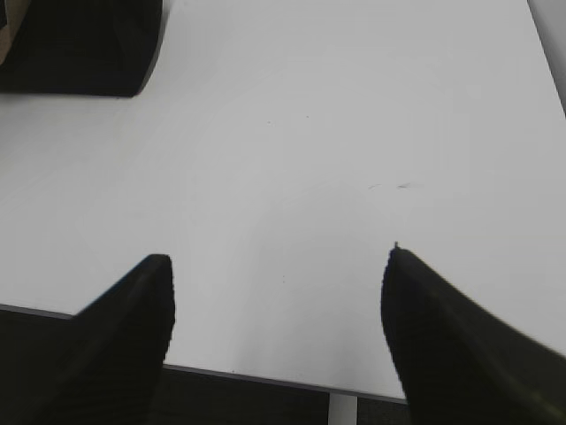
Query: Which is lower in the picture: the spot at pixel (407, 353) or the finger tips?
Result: the spot at pixel (407, 353)
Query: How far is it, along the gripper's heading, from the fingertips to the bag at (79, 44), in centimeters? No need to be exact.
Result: approx. 33 centimeters
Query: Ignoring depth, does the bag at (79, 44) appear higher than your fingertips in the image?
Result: yes
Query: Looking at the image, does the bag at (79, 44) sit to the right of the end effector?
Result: no
